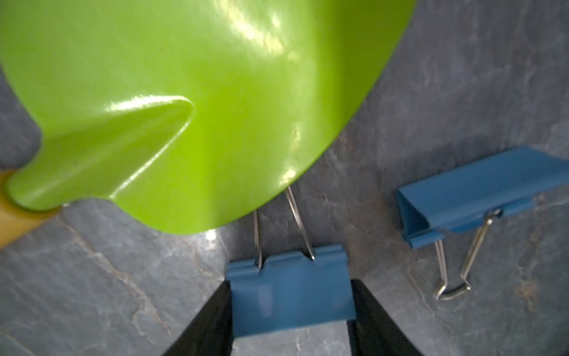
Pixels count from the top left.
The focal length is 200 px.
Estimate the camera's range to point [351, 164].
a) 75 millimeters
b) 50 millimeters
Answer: a
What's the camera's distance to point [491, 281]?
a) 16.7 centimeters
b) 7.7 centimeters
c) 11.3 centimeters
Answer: c
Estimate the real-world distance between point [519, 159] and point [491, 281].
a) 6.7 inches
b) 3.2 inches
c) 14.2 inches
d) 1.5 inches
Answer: b
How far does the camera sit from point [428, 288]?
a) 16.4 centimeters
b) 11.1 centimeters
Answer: b
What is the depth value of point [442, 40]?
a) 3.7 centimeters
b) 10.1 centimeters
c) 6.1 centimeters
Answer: c
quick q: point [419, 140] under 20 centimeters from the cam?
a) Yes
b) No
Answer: a
